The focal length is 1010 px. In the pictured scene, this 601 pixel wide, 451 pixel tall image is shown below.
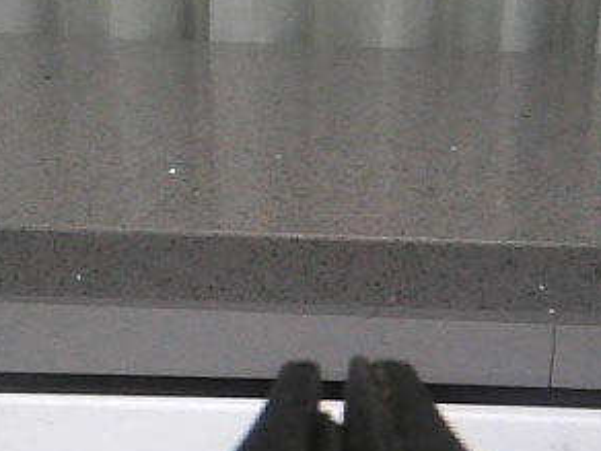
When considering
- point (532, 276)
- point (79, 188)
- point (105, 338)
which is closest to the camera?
point (532, 276)

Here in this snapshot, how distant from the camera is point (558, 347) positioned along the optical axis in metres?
0.548

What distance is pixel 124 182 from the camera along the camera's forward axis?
0.614 metres

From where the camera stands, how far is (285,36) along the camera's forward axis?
3.735 ft

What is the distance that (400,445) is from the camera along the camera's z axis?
0.097 metres

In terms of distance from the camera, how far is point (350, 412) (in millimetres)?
119

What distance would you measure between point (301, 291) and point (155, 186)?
0.127 meters

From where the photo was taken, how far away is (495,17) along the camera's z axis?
1122 mm

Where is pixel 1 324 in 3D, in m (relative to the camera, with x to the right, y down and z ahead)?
(-0.162, 0.054, 0.561)

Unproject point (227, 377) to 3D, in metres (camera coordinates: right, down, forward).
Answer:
(-0.041, 0.085, 0.570)

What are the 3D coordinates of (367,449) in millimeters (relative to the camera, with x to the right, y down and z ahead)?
(7, 23, 105)

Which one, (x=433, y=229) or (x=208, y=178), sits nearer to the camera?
(x=433, y=229)

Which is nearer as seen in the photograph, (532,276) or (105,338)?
(532,276)

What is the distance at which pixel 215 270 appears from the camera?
21.24 inches

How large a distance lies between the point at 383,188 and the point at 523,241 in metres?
0.115

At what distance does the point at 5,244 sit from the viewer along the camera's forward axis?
0.540 m

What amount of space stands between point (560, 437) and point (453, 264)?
105 mm

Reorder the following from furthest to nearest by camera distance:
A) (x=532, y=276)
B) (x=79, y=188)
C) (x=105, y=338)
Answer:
(x=79, y=188), (x=105, y=338), (x=532, y=276)

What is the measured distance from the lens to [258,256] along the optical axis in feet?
1.750

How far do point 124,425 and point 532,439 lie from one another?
212mm

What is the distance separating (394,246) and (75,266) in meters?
0.169

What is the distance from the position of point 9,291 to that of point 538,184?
12.60 inches
